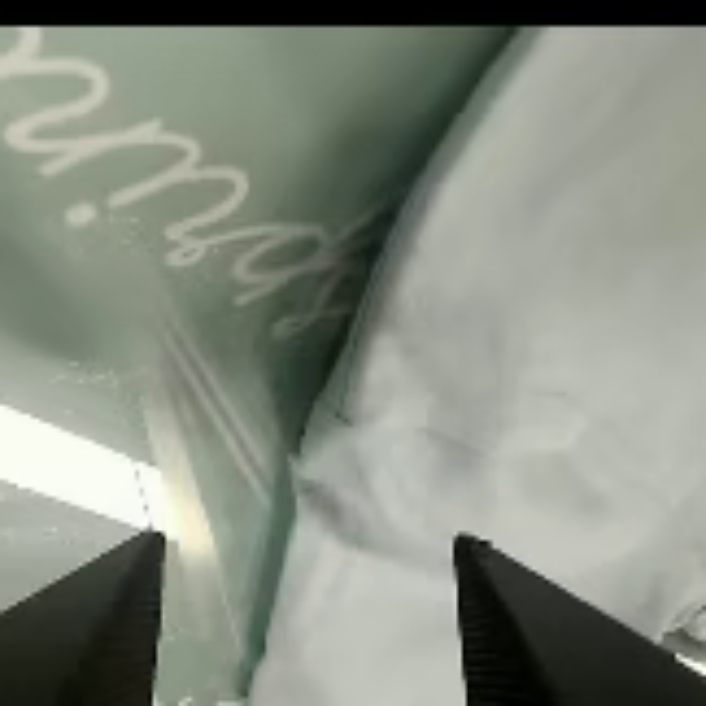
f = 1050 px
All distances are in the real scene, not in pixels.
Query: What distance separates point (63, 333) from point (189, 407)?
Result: About 3.3 cm.
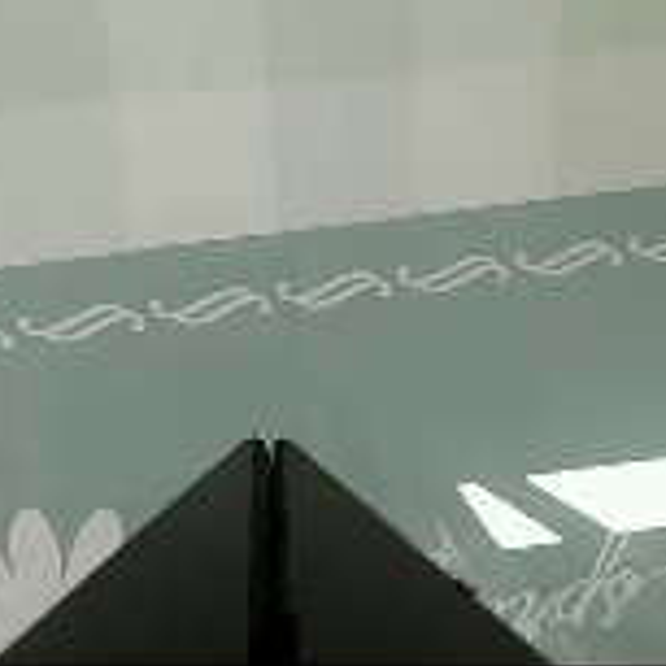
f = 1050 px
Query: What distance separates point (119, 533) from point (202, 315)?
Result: About 7.2 cm.
